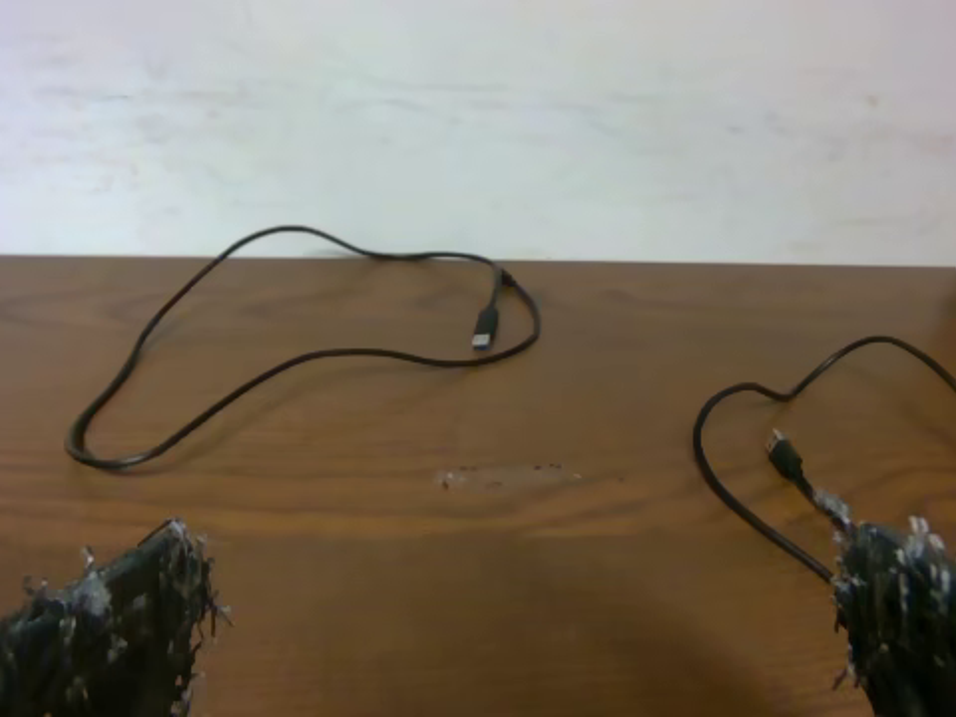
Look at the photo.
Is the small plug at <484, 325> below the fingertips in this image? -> No.
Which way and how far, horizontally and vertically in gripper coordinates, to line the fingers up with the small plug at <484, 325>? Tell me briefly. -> You'd move 1.7cm to the left and 11.5cm down.
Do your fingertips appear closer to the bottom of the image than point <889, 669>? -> No.
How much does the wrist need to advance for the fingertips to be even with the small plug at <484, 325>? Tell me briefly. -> Roughly 39.1cm.
